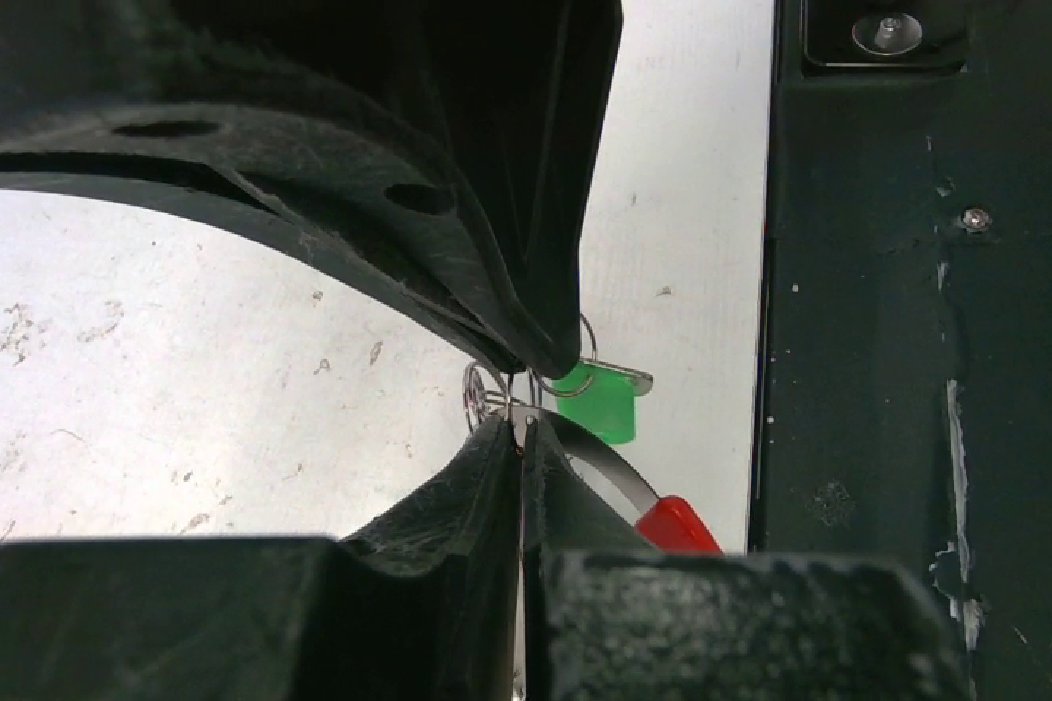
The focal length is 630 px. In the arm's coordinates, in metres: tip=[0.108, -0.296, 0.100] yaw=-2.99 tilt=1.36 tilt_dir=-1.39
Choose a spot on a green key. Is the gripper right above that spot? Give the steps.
Green key: pixel (598, 408)
Going straight down, the gripper lands at: (519, 429)
Error right in the image ≈ 0.018 m
Error up in the image ≈ 0.009 m
Image right, in the arm's axes = (cos(yaw), sin(yaw)) = (cos(-2.99), sin(-2.99)) = (-0.989, -0.151)
Image up, in the arm's axes = (-sin(yaw), cos(yaw)) = (0.151, -0.989)
Move = error right × image right + error up × image up = 0.018 × (-0.989, -0.151) + 0.009 × (0.151, -0.989) = (-0.016, -0.012) m
New position = tip + move = (0.108, -0.296) + (-0.016, -0.012) = (0.092, -0.308) m
Distance to move = √((-0.016)² + (-0.012)²) = 0.02000 m
Lined up (within 0.02 m)? 0.02000 ≥ 0.02, so no
